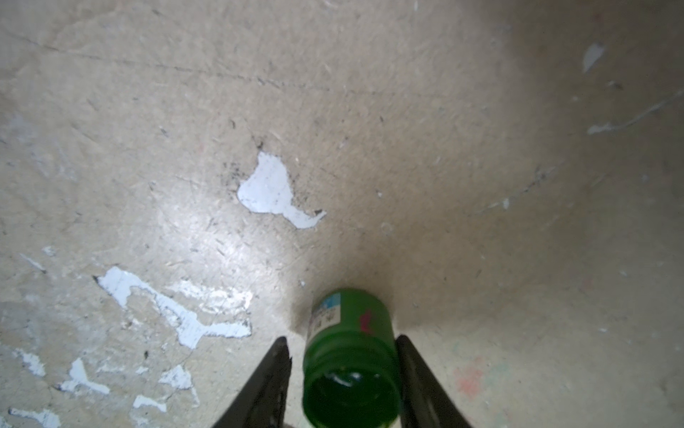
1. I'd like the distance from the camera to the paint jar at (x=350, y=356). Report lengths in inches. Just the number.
2.9
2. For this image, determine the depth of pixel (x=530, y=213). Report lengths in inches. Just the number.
3.5
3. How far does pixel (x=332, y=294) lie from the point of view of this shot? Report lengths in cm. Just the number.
9.7
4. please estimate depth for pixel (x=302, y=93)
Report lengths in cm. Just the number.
7.7
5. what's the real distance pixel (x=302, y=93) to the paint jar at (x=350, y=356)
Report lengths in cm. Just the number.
7.7
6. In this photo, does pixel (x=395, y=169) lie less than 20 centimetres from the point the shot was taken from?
yes
